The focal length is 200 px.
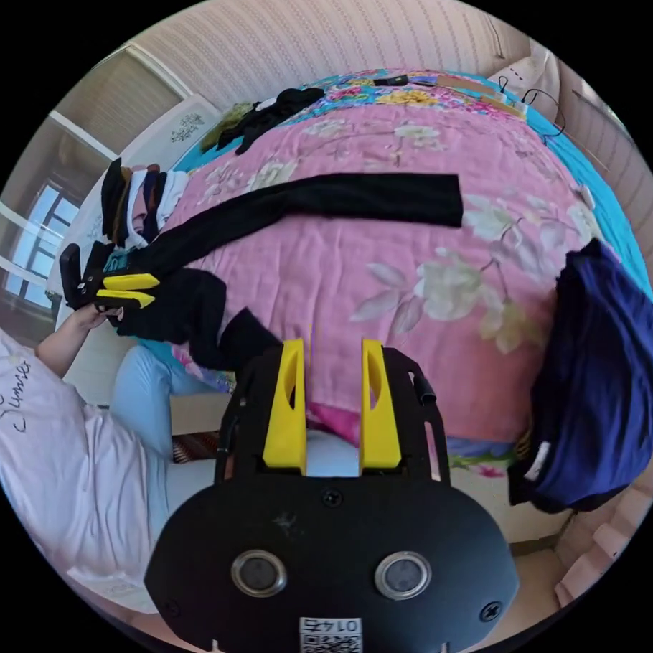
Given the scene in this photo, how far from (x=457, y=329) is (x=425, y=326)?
0.103 ft

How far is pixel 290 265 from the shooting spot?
253 millimetres

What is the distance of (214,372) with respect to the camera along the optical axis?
0.294 m

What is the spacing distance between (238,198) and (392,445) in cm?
46.5

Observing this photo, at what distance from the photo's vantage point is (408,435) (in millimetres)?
61

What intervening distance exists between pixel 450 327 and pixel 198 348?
327 millimetres

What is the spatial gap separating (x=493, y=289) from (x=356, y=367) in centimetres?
16.3

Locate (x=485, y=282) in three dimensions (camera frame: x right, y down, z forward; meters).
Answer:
(0.161, -0.048, 0.164)

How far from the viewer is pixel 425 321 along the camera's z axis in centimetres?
17.8

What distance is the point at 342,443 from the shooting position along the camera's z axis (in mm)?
200

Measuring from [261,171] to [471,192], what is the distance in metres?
0.444

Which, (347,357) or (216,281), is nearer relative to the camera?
(347,357)

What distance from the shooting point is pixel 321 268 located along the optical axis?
0.763 feet

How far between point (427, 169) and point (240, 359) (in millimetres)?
386

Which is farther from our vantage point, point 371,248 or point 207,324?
point 207,324

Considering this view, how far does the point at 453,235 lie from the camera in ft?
0.622

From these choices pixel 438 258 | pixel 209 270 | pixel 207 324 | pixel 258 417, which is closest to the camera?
pixel 258 417

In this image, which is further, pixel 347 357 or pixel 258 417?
pixel 347 357

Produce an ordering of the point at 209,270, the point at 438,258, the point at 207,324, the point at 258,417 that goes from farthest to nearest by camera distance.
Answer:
the point at 209,270 > the point at 207,324 > the point at 438,258 > the point at 258,417

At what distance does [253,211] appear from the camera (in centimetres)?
31.1

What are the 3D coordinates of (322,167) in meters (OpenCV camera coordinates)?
(-0.010, -0.291, 0.305)

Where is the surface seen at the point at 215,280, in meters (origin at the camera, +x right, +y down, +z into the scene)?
(-0.185, -0.079, 0.305)

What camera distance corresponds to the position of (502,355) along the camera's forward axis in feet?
0.453
